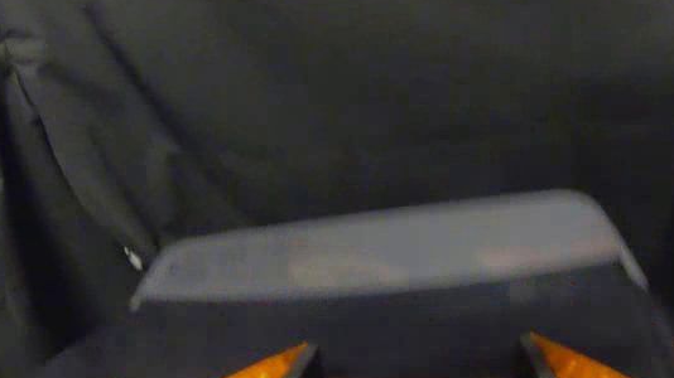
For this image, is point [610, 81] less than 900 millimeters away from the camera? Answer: Yes
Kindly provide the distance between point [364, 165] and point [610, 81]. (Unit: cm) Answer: I get 33.4 centimeters.
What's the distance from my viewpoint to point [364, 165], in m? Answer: Its depth is about 0.535 meters.
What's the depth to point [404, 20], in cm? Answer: Around 42.5 centimeters.
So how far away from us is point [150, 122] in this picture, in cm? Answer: About 58.4 centimeters from the camera.
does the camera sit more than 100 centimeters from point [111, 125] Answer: No
